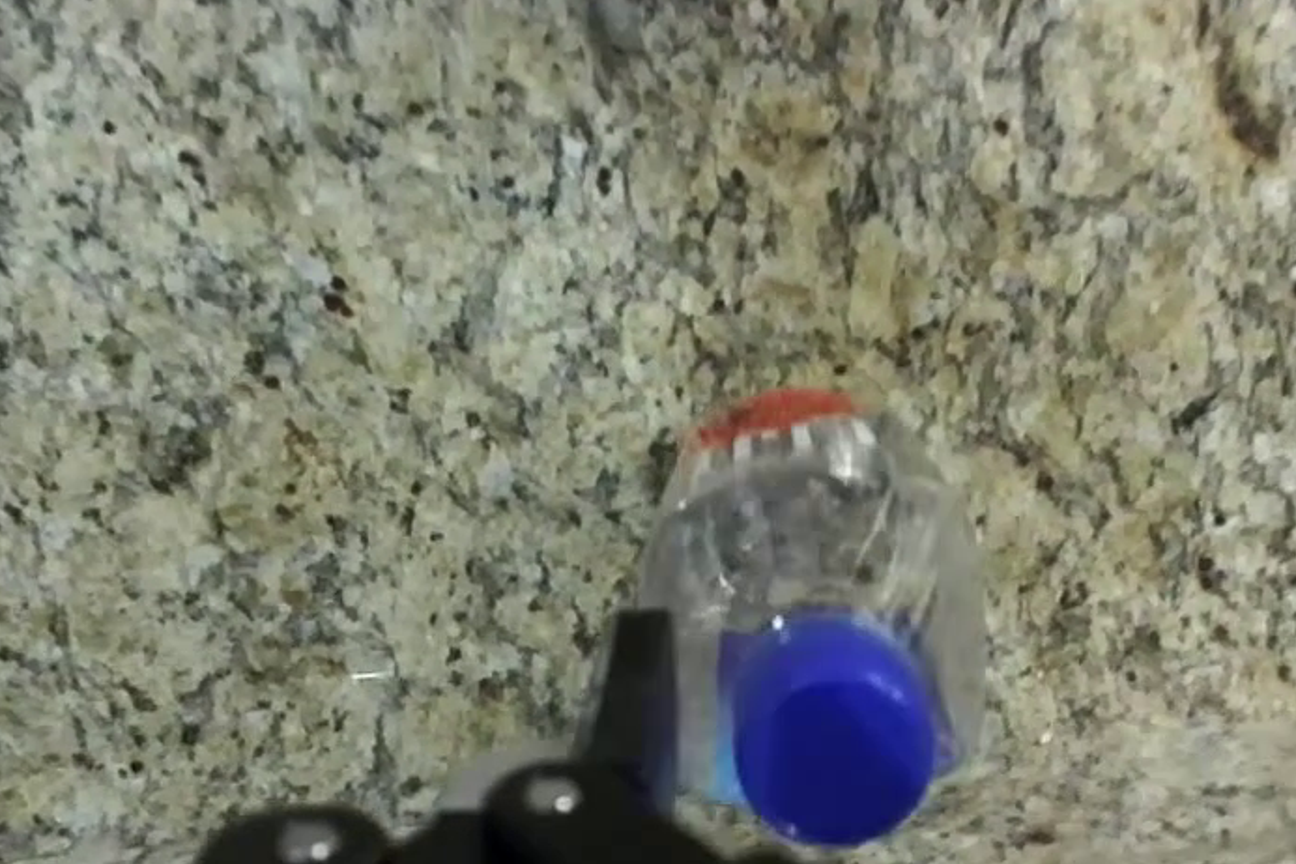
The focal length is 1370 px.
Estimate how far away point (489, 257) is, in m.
0.356
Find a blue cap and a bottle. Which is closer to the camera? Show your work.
Blue cap: at (829, 683), depth ≈ 19.7 cm
Bottle: at (812, 565), depth ≈ 23.4 cm
Comparison: 19.7 < 23.4
Closer to the camera: blue cap
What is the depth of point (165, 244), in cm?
35.1
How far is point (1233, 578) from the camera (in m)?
0.386
